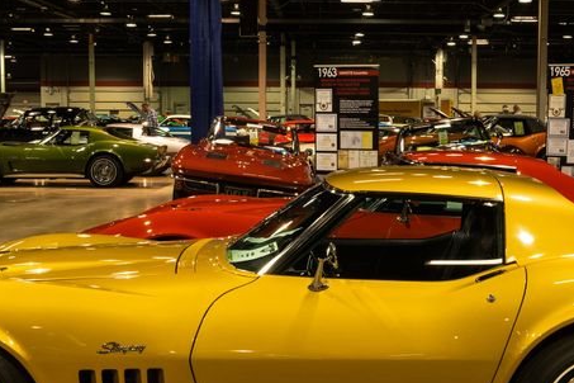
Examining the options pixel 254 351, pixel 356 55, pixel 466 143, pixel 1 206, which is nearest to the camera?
pixel 254 351

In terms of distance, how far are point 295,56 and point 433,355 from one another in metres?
49.5

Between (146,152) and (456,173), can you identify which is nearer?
(456,173)

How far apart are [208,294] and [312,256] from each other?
1.52ft

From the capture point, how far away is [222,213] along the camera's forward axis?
7.01 m

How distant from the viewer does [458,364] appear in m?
3.57

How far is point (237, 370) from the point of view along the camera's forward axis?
359cm

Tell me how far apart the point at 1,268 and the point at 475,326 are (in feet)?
6.90

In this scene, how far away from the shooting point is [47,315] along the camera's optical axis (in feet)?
12.1

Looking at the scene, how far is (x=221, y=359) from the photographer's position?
3.59 meters

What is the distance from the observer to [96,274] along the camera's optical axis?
394 cm

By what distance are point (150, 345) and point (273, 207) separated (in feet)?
12.3

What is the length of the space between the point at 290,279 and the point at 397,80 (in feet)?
166

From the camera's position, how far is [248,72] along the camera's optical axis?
175 feet

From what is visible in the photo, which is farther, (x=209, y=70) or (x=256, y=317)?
(x=209, y=70)

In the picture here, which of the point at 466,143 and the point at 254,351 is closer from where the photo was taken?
the point at 254,351

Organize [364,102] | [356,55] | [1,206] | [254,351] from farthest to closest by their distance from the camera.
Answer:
[356,55] > [1,206] > [364,102] > [254,351]

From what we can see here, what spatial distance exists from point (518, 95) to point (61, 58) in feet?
89.8

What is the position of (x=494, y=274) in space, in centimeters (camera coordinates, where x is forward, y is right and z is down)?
(368, 85, 34)

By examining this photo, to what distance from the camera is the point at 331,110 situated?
11923 mm

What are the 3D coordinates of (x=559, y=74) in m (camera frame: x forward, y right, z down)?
(11.42, 3.44, -1.48)

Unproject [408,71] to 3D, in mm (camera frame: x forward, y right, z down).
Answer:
(53359, 7129, -6970)

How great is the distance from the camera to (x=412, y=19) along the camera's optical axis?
37.6 meters
